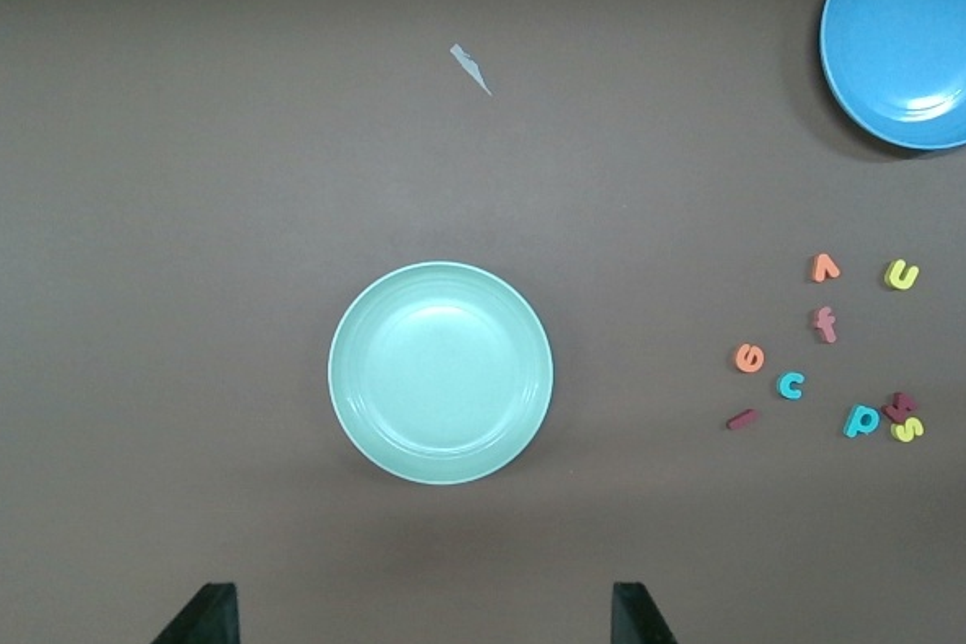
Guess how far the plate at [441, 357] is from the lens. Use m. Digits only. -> 0.572
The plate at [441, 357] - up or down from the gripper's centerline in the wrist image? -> up
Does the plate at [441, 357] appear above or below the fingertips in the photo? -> above
